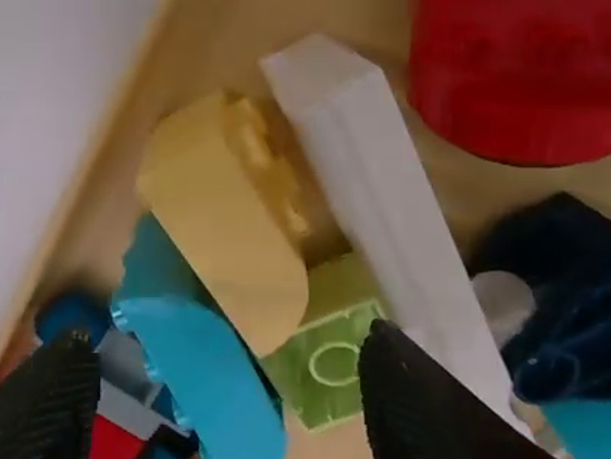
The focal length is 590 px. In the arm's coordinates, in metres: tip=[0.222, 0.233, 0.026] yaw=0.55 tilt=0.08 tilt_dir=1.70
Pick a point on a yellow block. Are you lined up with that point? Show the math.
Yellow block: pixel (214, 225)
Spot straight below the gripper: (222, 281)
Offset right in the picture ≈ -0.002 m
Offset up in the picture ≈ 0.013 m
Picture right, in the arm's axes = (cos(yaw), sin(yaw)) = (cos(0.55), sin(0.55)) = (0.853, 0.523)
Picture up, in the arm's axes = (-sin(yaw), cos(yaw)) = (-0.523, 0.853)
Move = offset right × picture right + offset up × picture up = -0.002 × (0.853, 0.523) + 0.013 × (-0.523, 0.853) = (-0.009, 0.010) m
New position = tip + move = (0.222, 0.233) + (-0.009, 0.010) = (0.213, 0.243) m
Length of the move = √((-0.009)² + 0.010²) = 0.013 m
Lined up (within 0.02 m)? 0.013 < 0.02, so yes
